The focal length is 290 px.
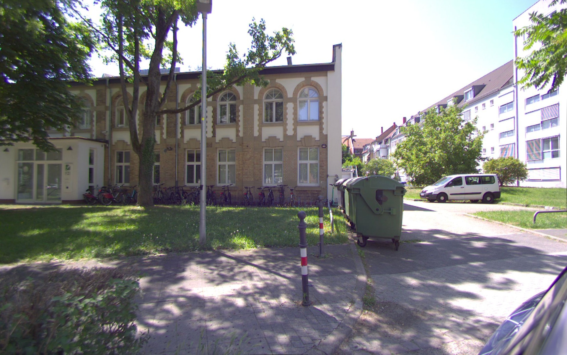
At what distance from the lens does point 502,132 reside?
3761 centimetres

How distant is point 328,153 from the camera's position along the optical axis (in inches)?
653

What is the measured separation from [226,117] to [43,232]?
12.2m

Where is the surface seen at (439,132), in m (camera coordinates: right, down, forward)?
(14.81, -3.74, 27.12)

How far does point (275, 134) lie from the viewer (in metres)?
17.3

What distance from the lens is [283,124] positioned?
56.3ft

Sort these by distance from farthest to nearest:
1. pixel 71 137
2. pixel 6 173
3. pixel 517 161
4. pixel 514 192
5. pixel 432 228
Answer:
pixel 517 161 > pixel 514 192 > pixel 6 173 > pixel 71 137 > pixel 432 228

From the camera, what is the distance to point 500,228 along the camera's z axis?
823 centimetres

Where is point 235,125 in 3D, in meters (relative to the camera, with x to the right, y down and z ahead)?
(-2.66, -2.83, 17.65)

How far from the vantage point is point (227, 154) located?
1801cm

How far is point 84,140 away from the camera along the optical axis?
17.4m

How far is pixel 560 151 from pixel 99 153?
43.0 meters

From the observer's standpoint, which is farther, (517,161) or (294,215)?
(517,161)

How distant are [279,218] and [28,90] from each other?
448 inches

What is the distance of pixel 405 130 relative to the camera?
30126mm

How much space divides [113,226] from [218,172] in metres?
11.7

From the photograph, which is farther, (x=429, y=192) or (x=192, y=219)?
(x=429, y=192)

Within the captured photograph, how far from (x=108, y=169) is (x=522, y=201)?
83.3ft

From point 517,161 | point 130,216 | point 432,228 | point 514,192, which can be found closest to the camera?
point 432,228

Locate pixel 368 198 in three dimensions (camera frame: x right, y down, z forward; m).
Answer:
(1.80, 0.47, 5.96)

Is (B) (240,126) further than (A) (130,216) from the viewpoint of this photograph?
Yes

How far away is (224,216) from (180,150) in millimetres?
10375

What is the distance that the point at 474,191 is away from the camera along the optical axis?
19501mm
